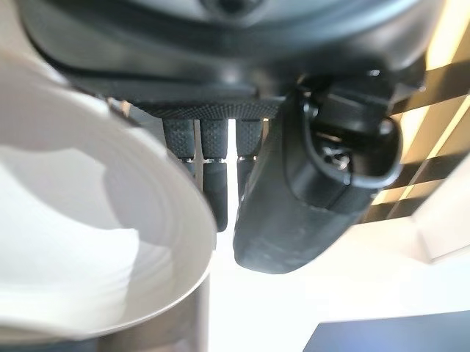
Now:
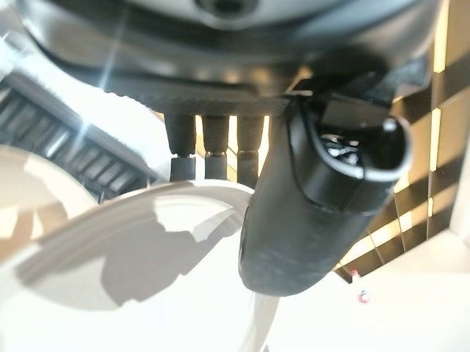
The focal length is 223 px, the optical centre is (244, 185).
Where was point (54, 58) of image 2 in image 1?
on the gripper
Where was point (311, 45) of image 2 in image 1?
on the gripper
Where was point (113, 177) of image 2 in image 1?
hidden
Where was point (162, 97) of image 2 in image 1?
on the gripper
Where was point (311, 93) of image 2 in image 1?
on the gripper
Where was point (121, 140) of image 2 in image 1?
out of view
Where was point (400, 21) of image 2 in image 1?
on the gripper
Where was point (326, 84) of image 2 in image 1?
on the gripper
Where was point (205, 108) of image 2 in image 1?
on the gripper
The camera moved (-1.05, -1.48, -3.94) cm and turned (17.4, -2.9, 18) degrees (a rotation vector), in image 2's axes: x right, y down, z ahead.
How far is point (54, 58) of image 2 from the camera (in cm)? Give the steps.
Same point in image 1: it moves with the camera, so can't triangulate
Depth ≈ 5.2 cm
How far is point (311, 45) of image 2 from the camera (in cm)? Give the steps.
Same point in image 1: it moves with the camera, so can't triangulate
Depth ≈ 4.4 cm
